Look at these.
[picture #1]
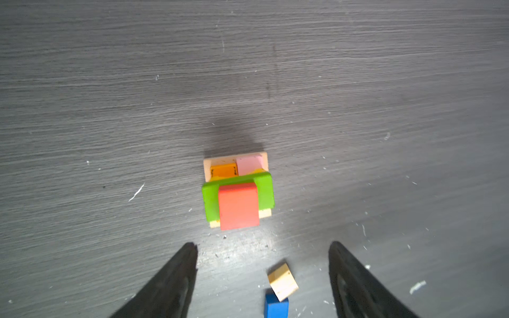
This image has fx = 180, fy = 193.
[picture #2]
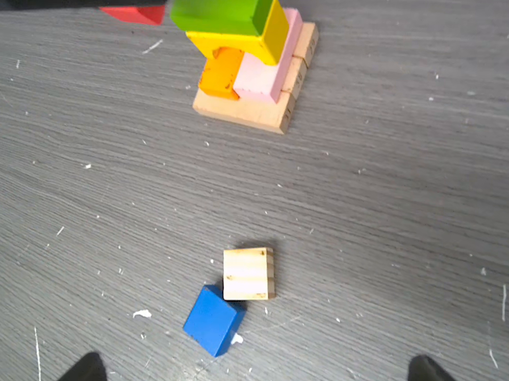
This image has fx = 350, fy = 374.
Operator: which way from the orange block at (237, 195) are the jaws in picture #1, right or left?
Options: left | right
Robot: right
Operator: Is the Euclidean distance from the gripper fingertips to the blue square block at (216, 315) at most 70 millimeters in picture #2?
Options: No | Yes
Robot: No
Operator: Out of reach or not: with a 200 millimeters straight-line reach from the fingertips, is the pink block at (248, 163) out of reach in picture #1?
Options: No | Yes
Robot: No
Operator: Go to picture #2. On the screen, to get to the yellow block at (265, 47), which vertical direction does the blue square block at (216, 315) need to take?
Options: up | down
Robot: up
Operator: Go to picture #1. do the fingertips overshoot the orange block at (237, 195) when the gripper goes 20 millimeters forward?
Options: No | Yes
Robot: No
